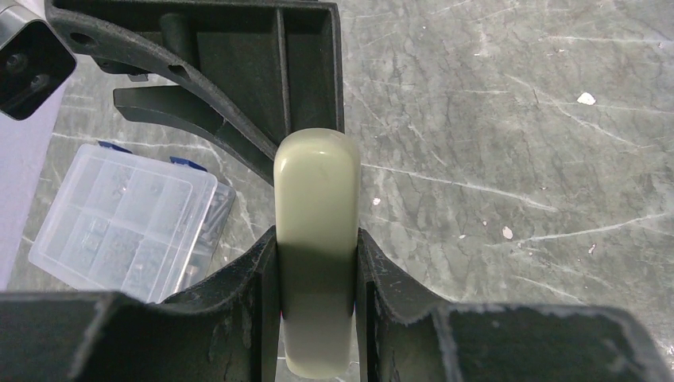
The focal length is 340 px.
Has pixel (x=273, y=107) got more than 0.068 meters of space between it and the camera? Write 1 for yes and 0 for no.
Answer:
1
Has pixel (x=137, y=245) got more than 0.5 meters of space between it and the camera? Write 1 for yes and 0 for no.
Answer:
0
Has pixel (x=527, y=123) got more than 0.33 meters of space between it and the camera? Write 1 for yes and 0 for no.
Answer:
0
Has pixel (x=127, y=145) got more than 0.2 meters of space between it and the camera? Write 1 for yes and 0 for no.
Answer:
1
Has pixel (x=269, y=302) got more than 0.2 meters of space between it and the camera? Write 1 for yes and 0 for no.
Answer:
0
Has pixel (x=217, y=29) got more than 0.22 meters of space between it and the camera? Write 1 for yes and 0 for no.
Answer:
0
